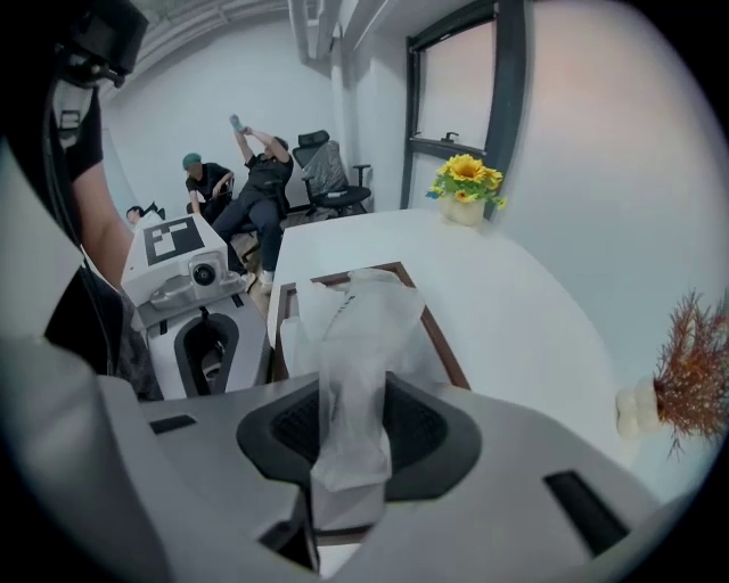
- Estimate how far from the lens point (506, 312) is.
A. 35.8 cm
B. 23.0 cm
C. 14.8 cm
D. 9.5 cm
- B
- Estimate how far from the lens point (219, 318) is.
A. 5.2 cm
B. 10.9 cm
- B
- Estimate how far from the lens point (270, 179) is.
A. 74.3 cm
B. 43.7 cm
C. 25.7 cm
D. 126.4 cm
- D
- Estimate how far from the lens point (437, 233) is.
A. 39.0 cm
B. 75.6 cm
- A
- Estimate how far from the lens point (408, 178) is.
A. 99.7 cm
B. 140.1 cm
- B
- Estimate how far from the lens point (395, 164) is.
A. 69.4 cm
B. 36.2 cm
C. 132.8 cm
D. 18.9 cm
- C
